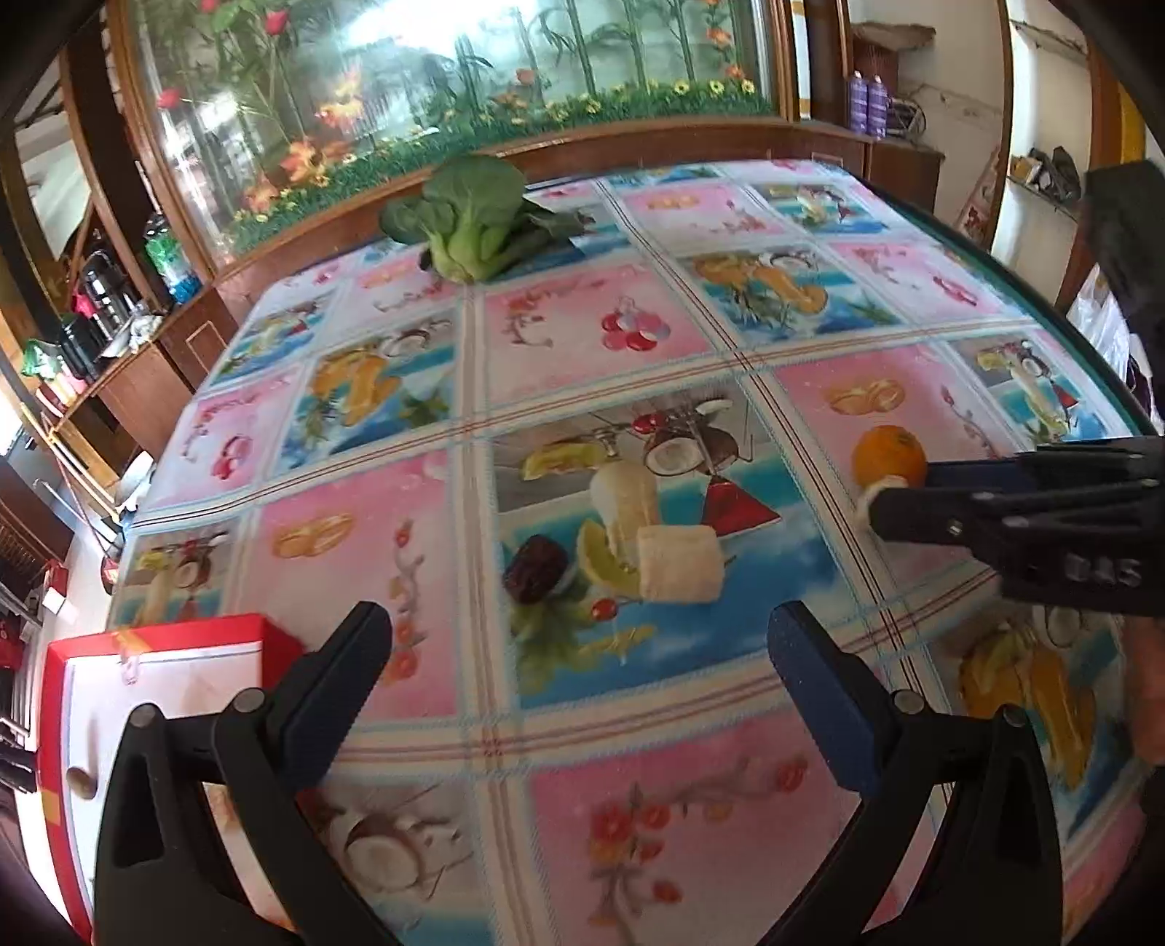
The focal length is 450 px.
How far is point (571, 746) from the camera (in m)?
0.122
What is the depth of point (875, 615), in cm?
12.7
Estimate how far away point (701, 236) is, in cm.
32.0
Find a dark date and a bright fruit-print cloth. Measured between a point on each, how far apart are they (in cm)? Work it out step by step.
Dark date: pixel (536, 572), depth ≈ 14.9 cm
Bright fruit-print cloth: pixel (583, 350), depth ≈ 24.0 cm
Difference across the image ≈ 10.4 cm
Depth difference = 24.0 - 14.9 = 9.1 cm
Total distance = √(difference across the image² + depth difference²) = √(10.4² + 9.1²) = 13.8 cm
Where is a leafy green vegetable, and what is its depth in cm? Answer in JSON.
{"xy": [474, 219], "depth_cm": 28.5}
